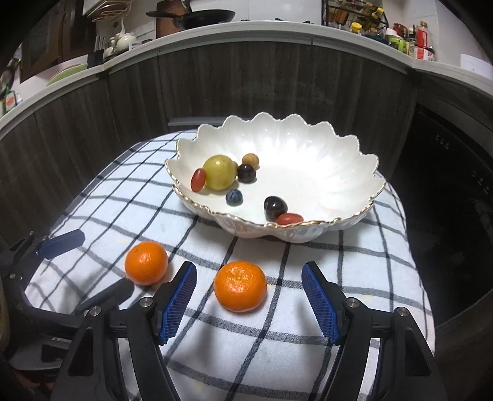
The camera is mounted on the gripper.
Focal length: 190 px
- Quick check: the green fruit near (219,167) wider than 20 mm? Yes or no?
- yes
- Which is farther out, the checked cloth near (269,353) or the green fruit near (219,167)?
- The green fruit is further.
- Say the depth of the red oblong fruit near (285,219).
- I'd estimate 20 cm.
